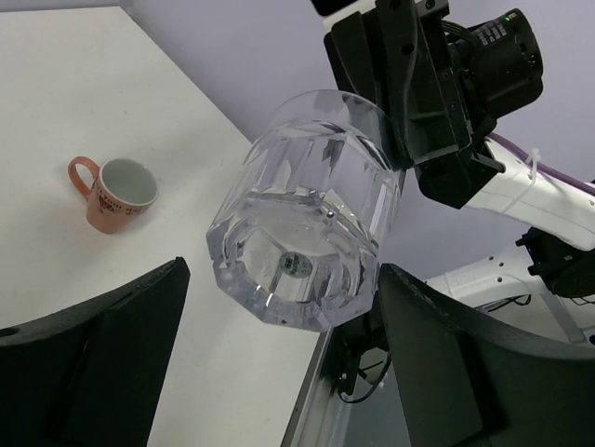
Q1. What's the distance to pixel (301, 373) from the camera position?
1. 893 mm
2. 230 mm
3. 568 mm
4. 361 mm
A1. 3

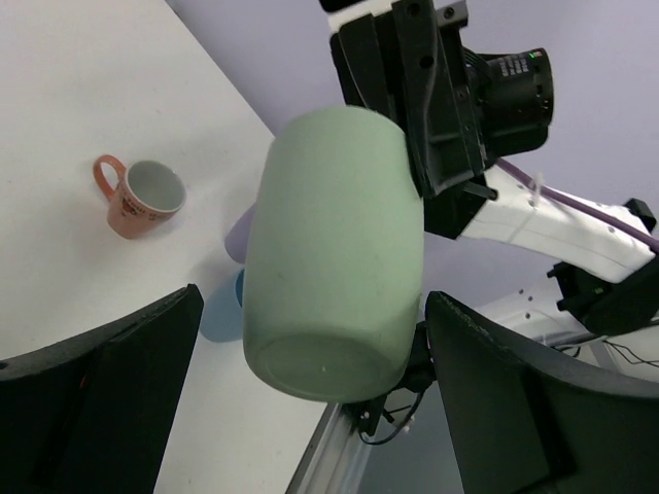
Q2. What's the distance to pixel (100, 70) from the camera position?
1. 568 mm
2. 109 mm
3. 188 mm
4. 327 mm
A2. 1

